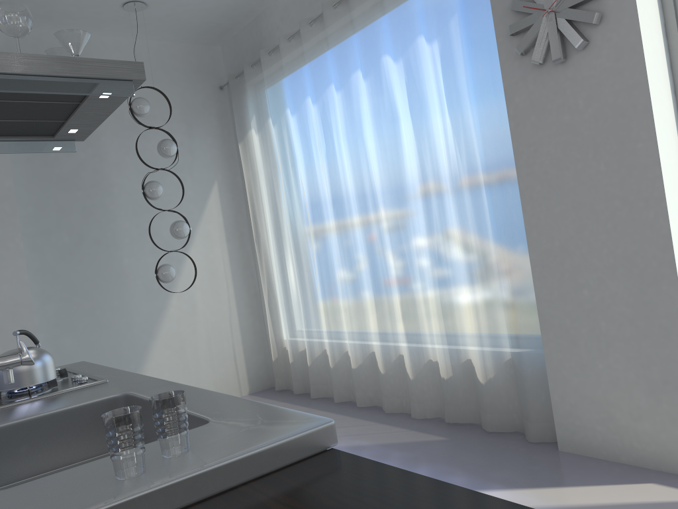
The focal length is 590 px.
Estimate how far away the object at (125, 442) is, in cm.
110.2
